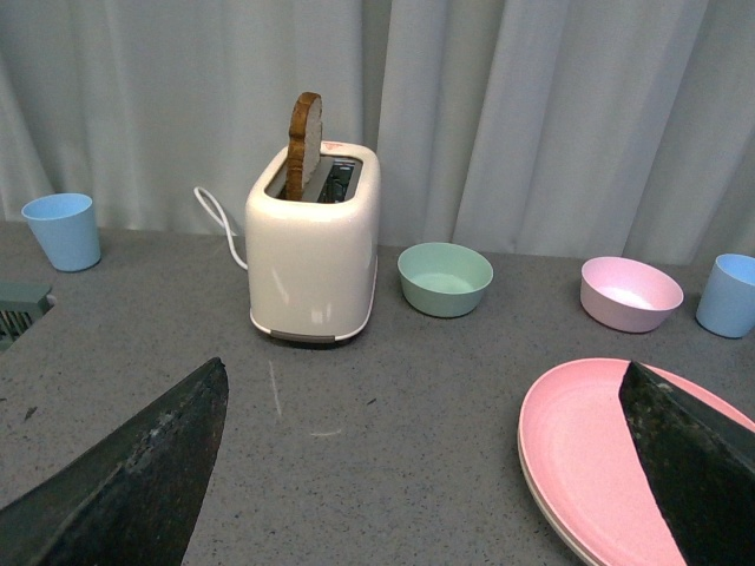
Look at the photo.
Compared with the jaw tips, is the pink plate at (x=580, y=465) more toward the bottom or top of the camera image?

The pink plate at (x=580, y=465) is nearer the bottom of the camera image than the jaw tips.

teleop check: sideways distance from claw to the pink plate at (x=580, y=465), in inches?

6.5 in to the right, more or less.

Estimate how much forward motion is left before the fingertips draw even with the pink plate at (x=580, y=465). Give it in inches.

Estimated 7.5 in.

